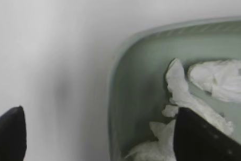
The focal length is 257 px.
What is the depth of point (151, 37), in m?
0.238
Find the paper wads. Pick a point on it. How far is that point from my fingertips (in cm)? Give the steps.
Where the fingertips would meet: pixel (100, 128), depth ≈ 12.0 cm
Paper wads: pixel (223, 81), depth ≈ 23.0 cm
Forward = object depth − fingertip depth = 23.0 − 12.0 = 11.0 cm
Right of the fingertips ≈ 11.1 cm
Down from the fingertips ≈ -1.3 cm
Straight-line distance = √(forward² + right² + down²) = √(11.0² + 11.1² + (-1.3)²) = 15.7 cm
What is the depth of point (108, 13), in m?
0.238
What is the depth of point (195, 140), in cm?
9.7
